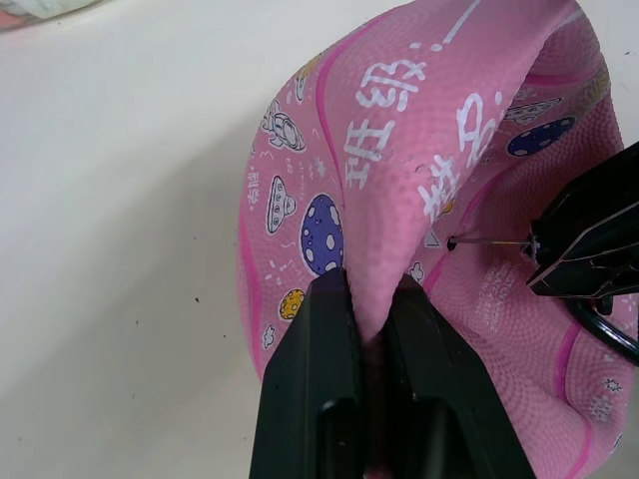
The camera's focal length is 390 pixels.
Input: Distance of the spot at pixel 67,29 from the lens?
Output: 32.7 cm.
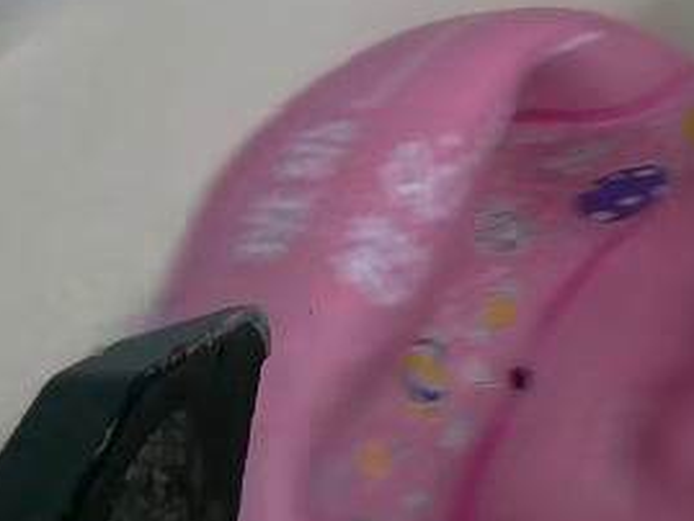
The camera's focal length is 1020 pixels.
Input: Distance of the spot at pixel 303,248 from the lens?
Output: 17.0 cm.
